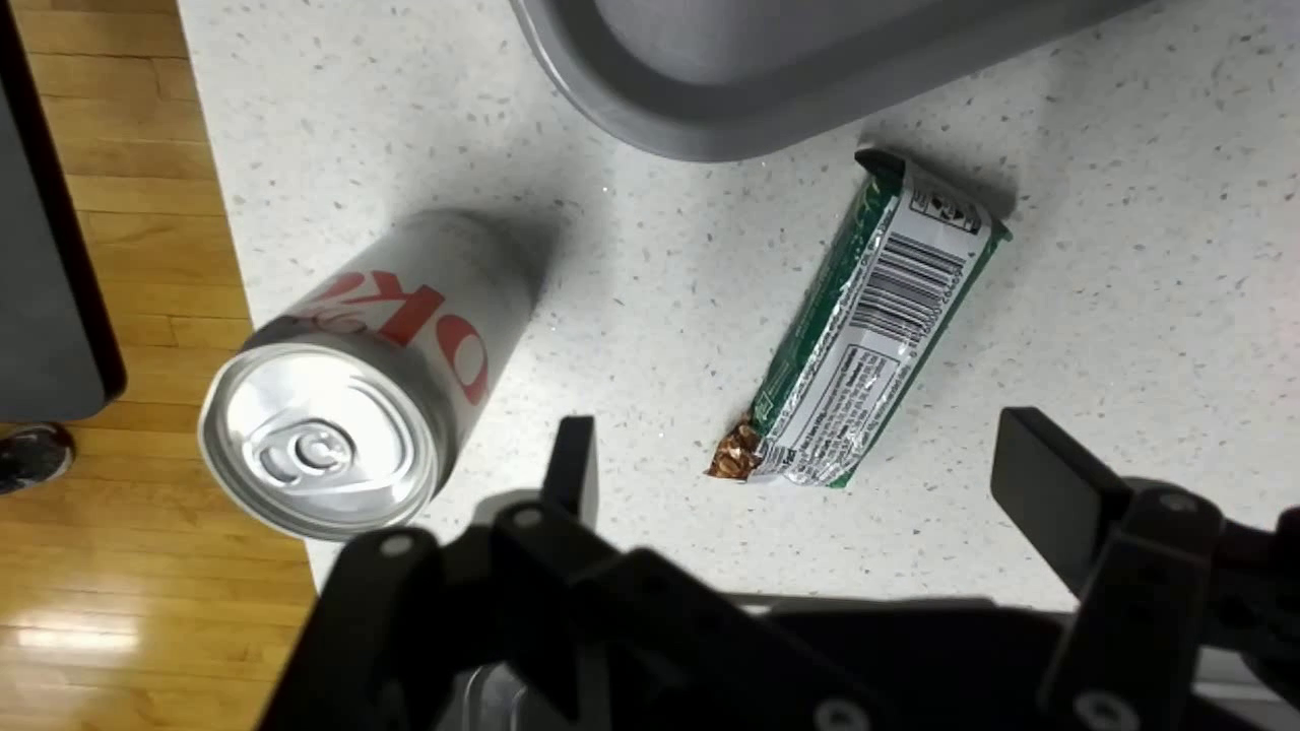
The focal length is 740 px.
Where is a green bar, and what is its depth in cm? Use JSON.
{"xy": [862, 336], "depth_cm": 23.9}
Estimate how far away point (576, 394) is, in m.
0.28
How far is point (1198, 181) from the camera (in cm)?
23.3
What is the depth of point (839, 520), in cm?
29.9
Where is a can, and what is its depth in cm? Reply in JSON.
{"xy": [381, 376], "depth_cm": 15.9}
